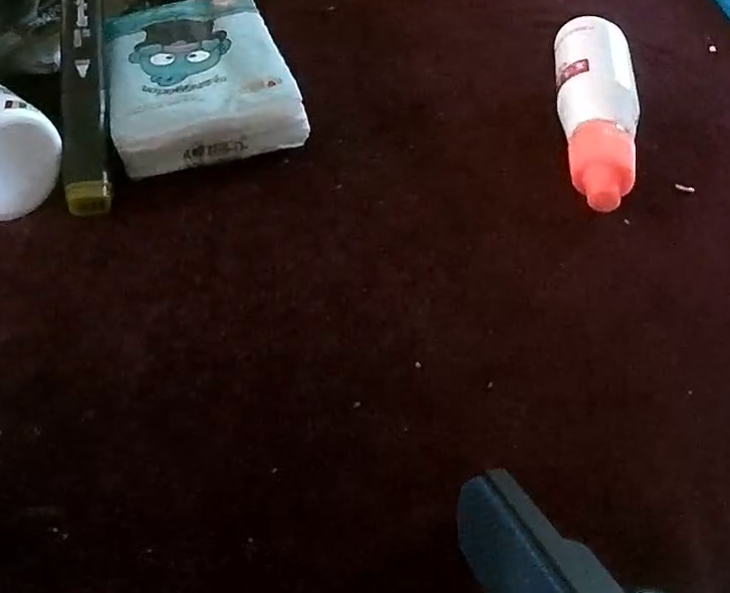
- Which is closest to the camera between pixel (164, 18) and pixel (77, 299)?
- pixel (77, 299)
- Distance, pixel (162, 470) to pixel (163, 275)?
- 5.2 centimetres
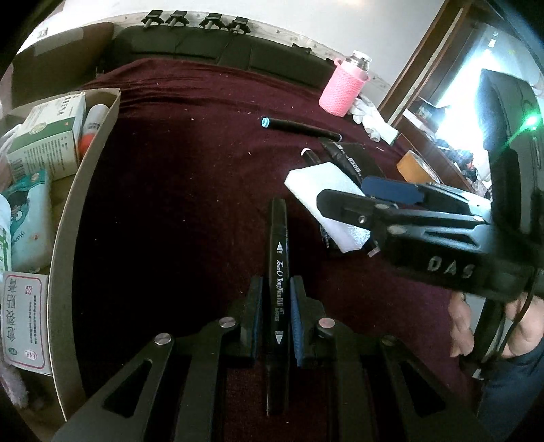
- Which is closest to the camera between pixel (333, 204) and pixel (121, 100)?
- pixel (333, 204)
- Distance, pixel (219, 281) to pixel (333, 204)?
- 8.3 centimetres
